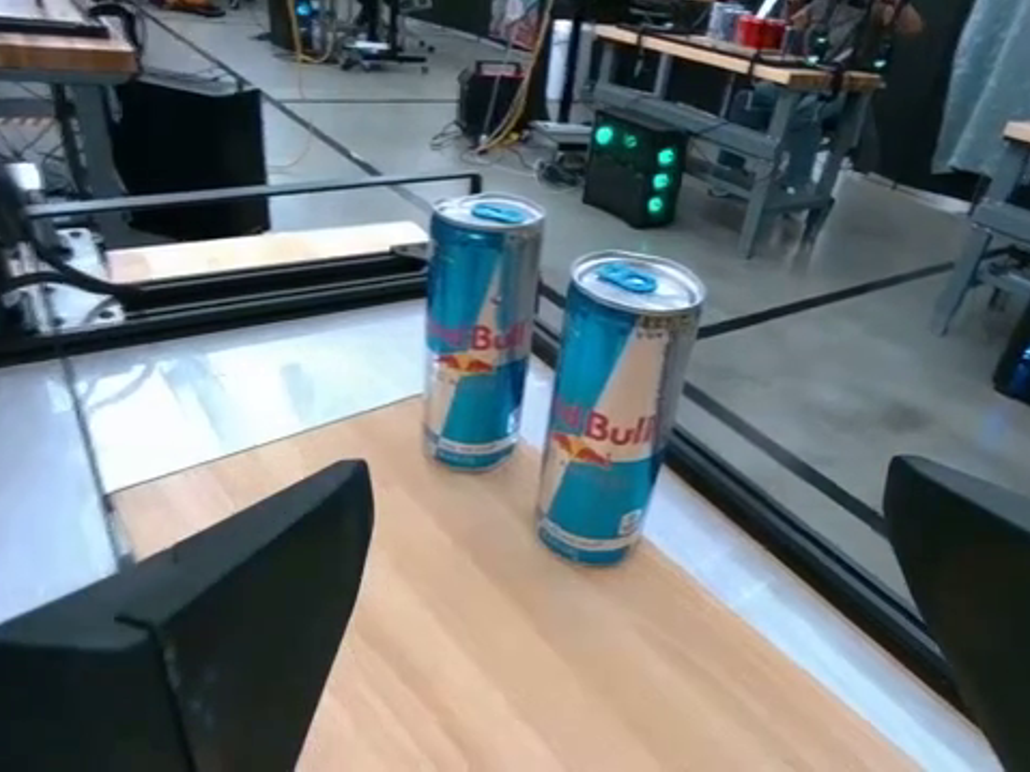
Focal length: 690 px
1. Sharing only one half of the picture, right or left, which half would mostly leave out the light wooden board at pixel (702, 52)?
left
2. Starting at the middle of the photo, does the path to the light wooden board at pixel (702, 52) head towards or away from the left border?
away from
